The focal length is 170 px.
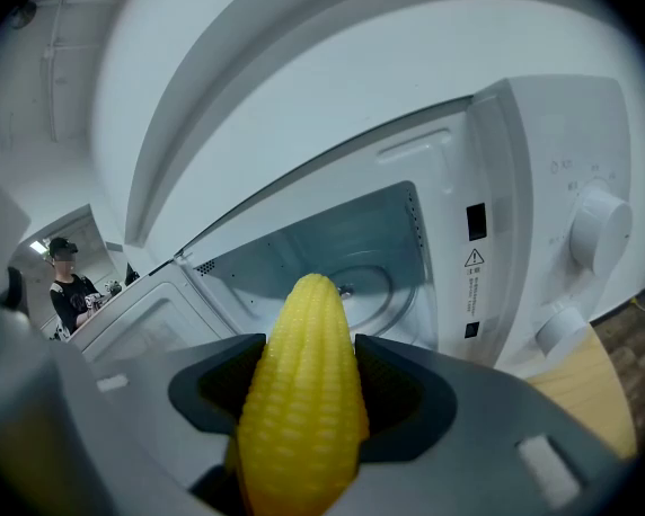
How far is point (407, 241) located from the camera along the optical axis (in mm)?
342

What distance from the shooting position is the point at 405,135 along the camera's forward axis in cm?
7.2

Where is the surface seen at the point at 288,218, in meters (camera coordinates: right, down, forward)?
(-0.025, -0.029, 0.119)

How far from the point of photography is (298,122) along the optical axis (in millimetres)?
388

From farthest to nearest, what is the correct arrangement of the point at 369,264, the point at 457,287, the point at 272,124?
the point at 272,124, the point at 369,264, the point at 457,287

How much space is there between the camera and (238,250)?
0.993 ft

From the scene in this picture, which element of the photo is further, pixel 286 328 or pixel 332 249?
pixel 332 249

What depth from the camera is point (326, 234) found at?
1.373ft

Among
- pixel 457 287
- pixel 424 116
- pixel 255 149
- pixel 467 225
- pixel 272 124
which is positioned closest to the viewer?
pixel 424 116

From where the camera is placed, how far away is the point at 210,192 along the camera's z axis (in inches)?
24.37

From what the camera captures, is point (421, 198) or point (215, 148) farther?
point (215, 148)

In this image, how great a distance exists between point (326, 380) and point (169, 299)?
0.242 meters

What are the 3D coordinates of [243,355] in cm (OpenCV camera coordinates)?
(-3.5, 4.4, 6.6)

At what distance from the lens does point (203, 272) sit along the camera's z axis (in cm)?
22.4

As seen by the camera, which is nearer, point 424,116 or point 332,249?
point 424,116

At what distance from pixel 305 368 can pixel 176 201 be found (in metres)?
1.113

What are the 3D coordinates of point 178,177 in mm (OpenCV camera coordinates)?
(-720, -409, 640)

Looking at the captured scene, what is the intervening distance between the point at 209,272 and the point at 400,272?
32.5 centimetres

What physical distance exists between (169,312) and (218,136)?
62.5cm

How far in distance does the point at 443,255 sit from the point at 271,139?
1.774 ft

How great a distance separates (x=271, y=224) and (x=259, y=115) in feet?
1.682

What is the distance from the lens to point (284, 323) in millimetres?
97

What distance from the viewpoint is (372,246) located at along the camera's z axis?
38.7 cm
